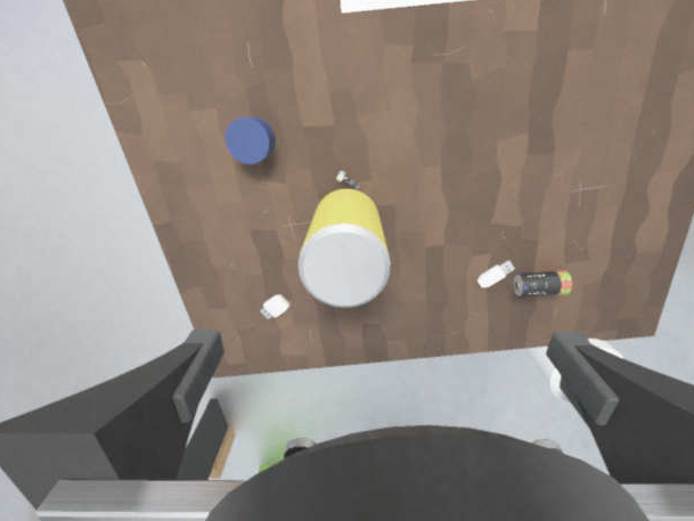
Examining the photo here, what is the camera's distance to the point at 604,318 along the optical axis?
0.393 metres

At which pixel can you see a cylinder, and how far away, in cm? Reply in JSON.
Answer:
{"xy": [250, 139], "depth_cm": 29.4}

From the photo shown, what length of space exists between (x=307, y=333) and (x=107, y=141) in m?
1.266

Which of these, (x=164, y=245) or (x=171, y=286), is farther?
(x=171, y=286)

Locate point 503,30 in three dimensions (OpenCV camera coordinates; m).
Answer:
(0.129, -0.189, 0.283)

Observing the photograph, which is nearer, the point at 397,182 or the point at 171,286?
the point at 397,182

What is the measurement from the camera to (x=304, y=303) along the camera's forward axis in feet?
1.282

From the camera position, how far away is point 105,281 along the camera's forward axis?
1.460 m

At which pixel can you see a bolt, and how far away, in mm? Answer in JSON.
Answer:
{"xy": [347, 180], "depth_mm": 327}

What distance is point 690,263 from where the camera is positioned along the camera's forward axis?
54.50 inches

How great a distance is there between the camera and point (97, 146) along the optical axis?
1.239m

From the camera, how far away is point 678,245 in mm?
355

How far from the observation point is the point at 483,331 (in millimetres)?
402

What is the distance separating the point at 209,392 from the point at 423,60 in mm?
1831

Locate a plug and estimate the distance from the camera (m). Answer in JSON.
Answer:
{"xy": [275, 307], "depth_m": 0.384}

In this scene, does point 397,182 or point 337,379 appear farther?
point 337,379

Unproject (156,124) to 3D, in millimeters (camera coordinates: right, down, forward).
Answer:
(-176, -124, 316)

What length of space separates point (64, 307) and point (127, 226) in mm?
547

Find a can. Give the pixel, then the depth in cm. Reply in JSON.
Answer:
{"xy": [344, 251], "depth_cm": 23.2}

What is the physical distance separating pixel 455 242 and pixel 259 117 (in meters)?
0.229

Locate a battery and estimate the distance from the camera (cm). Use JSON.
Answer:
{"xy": [541, 284], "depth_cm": 34.8}

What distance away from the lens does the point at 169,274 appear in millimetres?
1442
